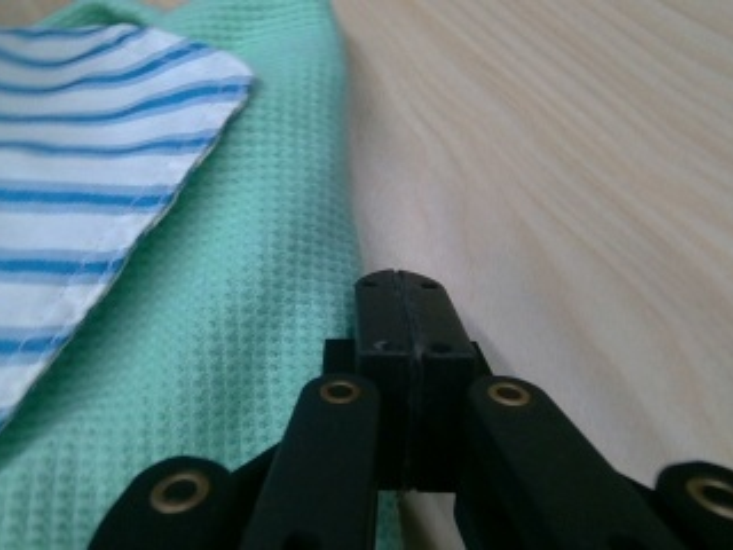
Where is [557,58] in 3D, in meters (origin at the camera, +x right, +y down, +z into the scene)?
(0.058, -0.065, 0.152)

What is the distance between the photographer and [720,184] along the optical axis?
0.438 feet

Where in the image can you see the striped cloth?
(8, 193)

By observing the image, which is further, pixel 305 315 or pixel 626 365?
pixel 626 365

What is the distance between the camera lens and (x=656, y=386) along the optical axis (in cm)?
11.1

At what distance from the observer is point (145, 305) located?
0.087 m

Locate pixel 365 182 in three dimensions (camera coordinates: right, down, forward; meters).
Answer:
(0.000, -0.025, 0.133)

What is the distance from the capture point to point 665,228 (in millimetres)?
128

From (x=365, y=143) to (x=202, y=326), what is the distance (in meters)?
0.076

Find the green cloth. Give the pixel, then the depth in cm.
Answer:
(253, 301), 8.6 cm

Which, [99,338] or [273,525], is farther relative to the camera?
[99,338]

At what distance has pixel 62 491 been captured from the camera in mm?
72

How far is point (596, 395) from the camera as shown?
110mm

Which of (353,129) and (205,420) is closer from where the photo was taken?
(205,420)

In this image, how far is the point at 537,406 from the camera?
0.066 meters

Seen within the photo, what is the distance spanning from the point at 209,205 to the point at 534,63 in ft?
0.367

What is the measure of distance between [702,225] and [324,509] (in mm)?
124

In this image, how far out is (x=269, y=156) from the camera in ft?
0.315

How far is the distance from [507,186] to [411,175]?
0.025 meters
